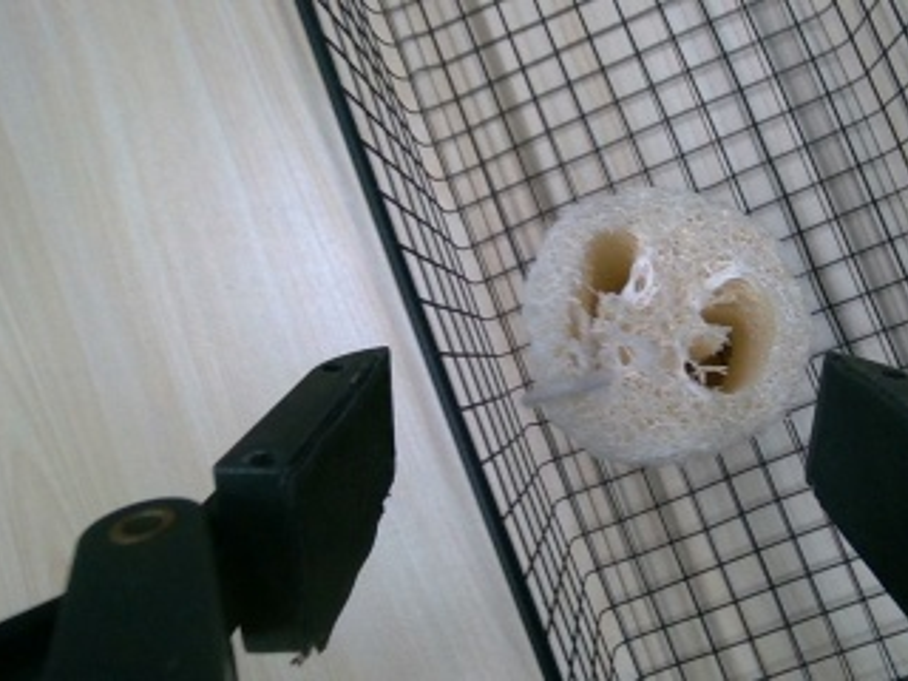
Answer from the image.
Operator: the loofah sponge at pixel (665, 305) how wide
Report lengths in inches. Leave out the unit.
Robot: 2.3
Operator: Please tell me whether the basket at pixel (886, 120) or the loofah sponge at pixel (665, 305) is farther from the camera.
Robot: basket
